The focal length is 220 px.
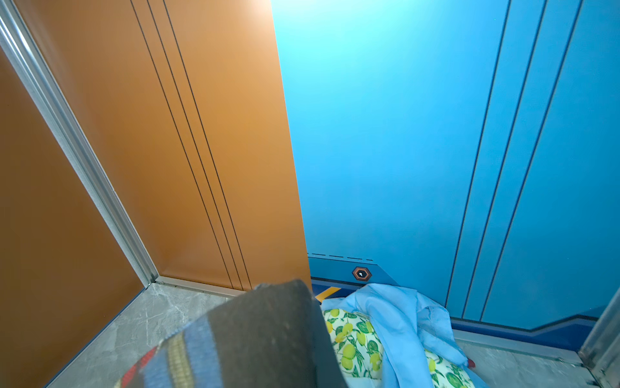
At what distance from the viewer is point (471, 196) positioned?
394 millimetres

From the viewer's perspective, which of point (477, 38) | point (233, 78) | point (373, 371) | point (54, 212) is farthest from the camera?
point (54, 212)

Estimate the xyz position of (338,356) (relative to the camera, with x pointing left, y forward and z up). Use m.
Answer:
(-0.062, 0.382, -0.277)

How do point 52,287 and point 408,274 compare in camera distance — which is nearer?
point 408,274

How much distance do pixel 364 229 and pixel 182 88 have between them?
48.8 centimetres

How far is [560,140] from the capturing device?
32.4 cm

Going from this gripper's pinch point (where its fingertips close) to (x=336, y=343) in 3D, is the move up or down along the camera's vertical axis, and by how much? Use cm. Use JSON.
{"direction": "down", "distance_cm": 21.6}

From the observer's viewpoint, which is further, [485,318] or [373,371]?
[485,318]

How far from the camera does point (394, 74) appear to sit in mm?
348

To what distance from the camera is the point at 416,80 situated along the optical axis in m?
0.344

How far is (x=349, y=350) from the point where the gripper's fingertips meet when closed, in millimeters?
371

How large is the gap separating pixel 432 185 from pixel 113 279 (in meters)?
0.959

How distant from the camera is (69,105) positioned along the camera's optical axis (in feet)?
1.889

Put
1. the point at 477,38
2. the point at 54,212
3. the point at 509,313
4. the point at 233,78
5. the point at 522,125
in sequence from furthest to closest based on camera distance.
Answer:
1. the point at 54,212
2. the point at 509,313
3. the point at 233,78
4. the point at 522,125
5. the point at 477,38

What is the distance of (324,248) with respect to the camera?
0.543 meters

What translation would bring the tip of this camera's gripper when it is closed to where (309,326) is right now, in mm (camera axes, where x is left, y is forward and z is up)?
(-3, -19, 5)

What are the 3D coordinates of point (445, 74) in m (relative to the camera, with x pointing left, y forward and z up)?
(-0.217, 0.330, 0.161)

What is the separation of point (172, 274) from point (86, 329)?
0.798ft

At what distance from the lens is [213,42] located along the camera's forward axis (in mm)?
406

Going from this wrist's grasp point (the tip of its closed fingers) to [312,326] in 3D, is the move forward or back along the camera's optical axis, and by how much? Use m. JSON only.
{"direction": "back", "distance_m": 0.020}

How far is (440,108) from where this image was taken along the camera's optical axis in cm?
35.1

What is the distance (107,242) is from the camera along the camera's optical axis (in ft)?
2.269

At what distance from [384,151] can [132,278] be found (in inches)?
35.99

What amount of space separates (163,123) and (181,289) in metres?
0.505

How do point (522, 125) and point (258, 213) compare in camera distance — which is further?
point (258, 213)

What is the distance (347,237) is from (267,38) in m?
0.411

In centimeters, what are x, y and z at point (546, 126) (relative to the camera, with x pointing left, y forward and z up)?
(-36.1, 32.2, 8.5)
